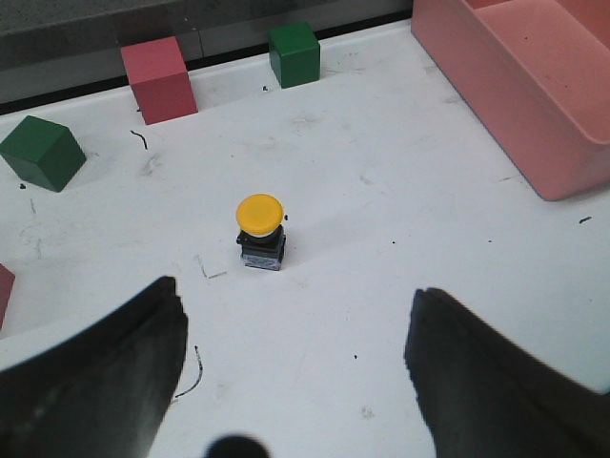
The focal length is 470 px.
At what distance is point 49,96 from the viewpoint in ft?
1.743

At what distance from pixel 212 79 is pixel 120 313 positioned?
50.3cm

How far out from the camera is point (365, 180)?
479 mm

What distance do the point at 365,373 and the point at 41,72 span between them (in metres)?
0.448

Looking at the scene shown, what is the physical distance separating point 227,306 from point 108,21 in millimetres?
315

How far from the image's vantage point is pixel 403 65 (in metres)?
0.573

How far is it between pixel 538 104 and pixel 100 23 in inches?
17.04

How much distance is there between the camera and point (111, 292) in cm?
40.7

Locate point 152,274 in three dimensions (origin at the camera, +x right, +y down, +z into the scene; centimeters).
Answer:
(-13.6, 5.9, 41.7)

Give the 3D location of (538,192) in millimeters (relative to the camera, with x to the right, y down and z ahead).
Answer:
(232, -15, 467)

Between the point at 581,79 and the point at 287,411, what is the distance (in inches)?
19.86

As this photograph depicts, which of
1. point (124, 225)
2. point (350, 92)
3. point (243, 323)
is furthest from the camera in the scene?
point (350, 92)

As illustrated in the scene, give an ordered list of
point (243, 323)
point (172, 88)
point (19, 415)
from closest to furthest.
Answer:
1. point (19, 415)
2. point (243, 323)
3. point (172, 88)

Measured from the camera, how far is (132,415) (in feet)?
0.289

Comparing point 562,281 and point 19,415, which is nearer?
point 19,415

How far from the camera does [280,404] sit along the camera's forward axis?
357 mm

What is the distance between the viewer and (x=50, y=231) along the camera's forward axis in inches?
17.38

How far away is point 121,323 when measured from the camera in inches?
3.49

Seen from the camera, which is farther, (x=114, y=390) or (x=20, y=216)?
(x=20, y=216)

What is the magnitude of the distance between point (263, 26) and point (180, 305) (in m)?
0.504

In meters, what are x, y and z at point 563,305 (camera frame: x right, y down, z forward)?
(0.221, 0.084, 0.404)

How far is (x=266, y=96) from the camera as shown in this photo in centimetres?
54.5
